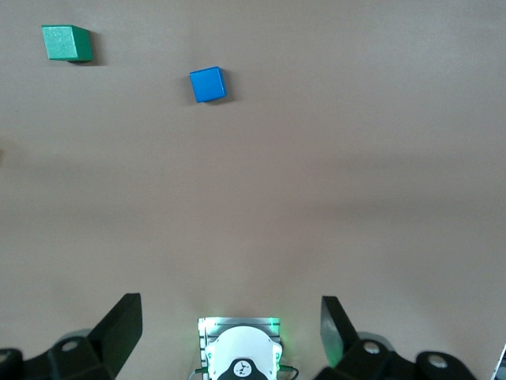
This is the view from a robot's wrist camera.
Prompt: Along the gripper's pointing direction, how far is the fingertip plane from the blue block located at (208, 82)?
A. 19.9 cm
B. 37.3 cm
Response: B.

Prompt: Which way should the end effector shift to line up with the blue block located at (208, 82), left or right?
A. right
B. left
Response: B.

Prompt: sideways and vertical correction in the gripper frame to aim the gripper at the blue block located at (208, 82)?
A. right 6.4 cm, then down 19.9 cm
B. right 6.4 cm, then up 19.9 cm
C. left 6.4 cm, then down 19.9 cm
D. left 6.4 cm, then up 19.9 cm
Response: D.

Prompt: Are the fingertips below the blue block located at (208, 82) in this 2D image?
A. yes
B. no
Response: A.

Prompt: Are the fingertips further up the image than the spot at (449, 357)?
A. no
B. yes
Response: B.

